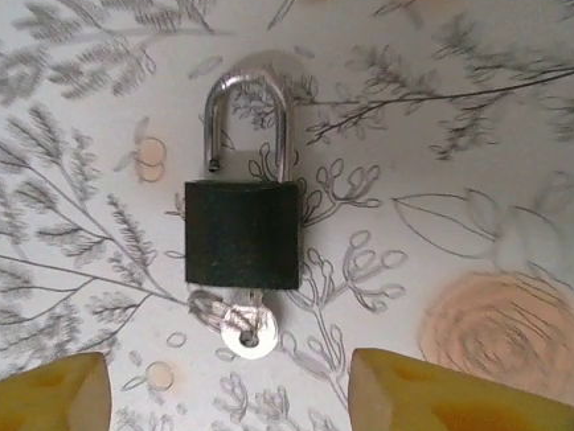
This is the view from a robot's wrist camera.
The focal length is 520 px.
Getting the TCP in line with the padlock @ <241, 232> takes 0.4 centimetres right and 0.3 centimetres up.
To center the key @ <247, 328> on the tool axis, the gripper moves 0.6 centimetres right and 3.0 centimetres down.
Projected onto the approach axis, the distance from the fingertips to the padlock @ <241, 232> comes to 4.6 centimetres.
